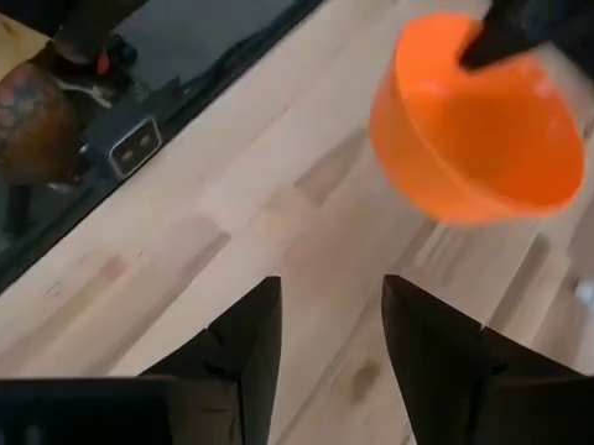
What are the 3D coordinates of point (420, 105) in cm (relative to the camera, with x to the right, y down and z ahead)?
(7.4, -7.1, 24.3)

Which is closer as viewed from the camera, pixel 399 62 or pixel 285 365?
pixel 399 62

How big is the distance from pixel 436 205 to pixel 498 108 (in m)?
0.092

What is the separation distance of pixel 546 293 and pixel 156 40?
1.415ft

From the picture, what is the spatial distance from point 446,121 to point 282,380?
0.219m

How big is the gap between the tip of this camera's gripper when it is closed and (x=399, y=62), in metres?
0.164

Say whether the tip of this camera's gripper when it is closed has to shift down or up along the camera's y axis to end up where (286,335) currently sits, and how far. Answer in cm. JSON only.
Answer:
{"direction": "down", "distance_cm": 7.1}

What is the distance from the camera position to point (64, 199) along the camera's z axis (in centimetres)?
30.9

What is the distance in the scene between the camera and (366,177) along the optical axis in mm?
373

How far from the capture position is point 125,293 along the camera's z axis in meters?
0.302

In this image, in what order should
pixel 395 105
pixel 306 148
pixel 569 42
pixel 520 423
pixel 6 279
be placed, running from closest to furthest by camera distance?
pixel 520 423 → pixel 395 105 → pixel 6 279 → pixel 306 148 → pixel 569 42

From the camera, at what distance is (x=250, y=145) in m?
0.357

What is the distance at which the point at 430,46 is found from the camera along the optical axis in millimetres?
229

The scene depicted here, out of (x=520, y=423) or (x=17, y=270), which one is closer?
(x=520, y=423)

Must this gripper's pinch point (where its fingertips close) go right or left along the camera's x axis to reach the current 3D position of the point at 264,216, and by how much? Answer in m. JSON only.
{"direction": "left", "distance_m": 0.038}

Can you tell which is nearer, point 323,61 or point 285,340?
point 285,340

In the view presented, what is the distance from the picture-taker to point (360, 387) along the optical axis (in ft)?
1.048

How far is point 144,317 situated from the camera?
0.984ft

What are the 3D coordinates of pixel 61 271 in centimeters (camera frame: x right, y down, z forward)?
(-17.5, 3.6, 29.6)

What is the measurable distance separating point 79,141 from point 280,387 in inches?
9.13

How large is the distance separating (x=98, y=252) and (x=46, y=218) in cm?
4.6

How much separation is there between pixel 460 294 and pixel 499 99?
0.181 meters

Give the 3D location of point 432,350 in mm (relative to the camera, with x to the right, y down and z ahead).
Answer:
(25, 24, 74)

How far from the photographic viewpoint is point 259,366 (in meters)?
0.072

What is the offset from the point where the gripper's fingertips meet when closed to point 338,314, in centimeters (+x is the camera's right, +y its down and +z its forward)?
(2.3, 5.7, 22.3)

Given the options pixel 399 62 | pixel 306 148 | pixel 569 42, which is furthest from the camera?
pixel 569 42

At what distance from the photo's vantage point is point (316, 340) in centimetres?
32.2
